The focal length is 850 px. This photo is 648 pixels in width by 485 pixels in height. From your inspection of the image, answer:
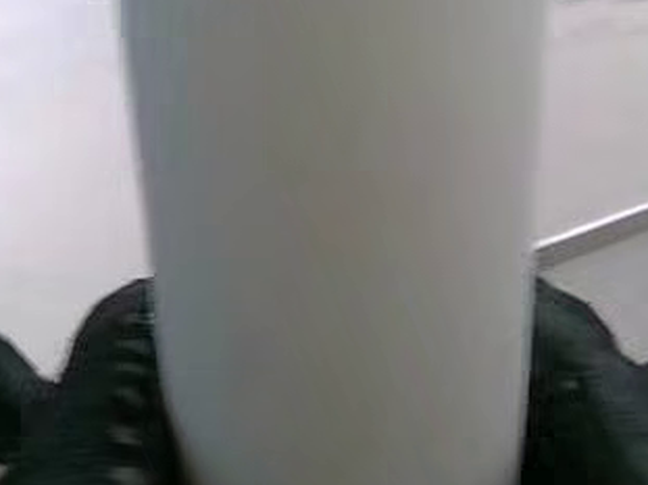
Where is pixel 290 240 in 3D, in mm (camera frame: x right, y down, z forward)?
(-2, 0, 58)

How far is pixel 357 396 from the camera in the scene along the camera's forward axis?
0.196ft

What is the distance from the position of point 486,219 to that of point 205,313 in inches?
0.83

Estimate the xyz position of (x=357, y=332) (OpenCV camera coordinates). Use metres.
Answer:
(0.002, 0.006, 0.059)

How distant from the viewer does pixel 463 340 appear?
61mm

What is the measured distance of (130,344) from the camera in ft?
0.244

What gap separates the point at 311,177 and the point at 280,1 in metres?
0.011

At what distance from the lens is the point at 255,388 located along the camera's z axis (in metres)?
0.061

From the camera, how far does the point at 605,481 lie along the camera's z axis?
0.067 meters

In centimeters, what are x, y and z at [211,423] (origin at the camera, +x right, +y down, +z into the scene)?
(-0.9, 1.4, 6.4)

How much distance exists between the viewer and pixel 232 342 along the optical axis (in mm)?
61

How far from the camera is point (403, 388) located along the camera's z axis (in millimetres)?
60

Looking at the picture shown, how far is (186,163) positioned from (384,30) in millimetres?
16

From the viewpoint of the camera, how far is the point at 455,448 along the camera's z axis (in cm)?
6.4

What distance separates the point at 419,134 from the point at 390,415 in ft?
0.066

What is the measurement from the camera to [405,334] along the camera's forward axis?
59 millimetres
